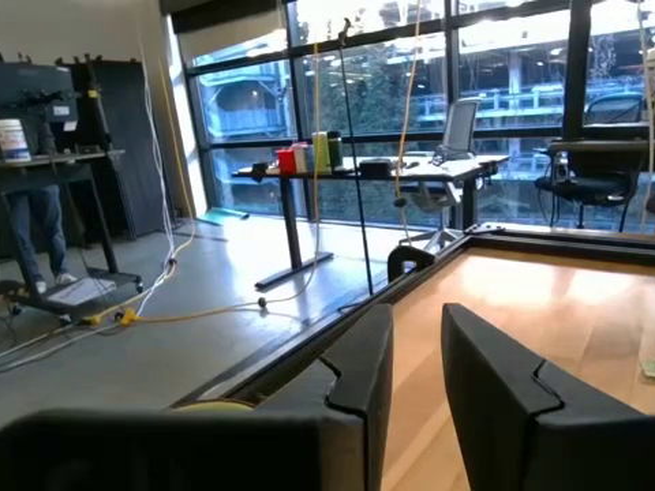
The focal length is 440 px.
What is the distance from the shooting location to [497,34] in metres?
2.73

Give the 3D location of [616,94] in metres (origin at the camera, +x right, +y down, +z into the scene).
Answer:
(1.726, -0.904, 2.479)

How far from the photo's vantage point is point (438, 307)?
573 millimetres

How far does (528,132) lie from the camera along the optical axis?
2801mm

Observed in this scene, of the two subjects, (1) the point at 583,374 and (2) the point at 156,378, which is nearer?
(1) the point at 583,374

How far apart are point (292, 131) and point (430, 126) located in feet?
3.91

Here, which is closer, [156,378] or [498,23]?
[156,378]

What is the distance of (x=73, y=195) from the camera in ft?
10.40

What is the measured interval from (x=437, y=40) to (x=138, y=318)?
8.226ft

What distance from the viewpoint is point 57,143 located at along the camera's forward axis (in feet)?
8.42

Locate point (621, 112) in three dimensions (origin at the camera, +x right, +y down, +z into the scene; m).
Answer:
(1.762, -0.799, 2.480)

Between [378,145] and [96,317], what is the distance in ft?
7.07

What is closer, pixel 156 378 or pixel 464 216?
pixel 156 378

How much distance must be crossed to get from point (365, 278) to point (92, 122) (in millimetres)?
1895

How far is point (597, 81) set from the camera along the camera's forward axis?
252.0 centimetres

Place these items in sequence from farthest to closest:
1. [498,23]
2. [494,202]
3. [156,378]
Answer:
[494,202]
[498,23]
[156,378]

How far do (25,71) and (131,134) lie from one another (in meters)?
1.47

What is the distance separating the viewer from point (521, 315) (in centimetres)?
52.6

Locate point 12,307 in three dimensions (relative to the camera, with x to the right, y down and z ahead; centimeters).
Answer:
(-175.9, 35.1, 263.9)

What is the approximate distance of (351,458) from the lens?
0.04m

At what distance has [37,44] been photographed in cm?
340.5

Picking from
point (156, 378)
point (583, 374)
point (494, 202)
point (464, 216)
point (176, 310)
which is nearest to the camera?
point (583, 374)

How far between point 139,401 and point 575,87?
169.0 cm
